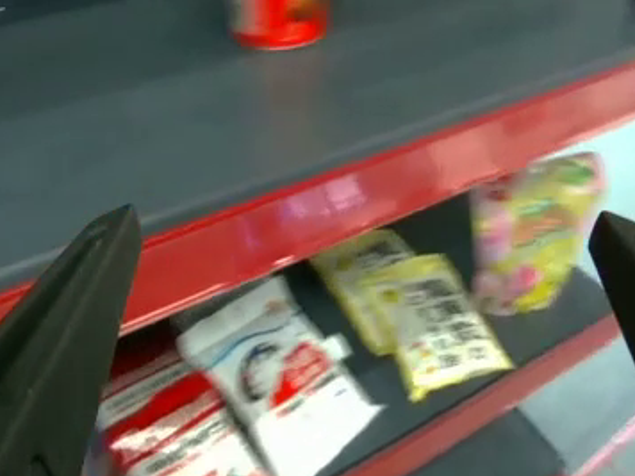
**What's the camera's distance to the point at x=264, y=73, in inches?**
15.4 in

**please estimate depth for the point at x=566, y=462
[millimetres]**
980 mm

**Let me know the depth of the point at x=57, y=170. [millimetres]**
321 mm

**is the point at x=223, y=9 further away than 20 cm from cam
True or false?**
true

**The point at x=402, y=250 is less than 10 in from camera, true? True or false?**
false

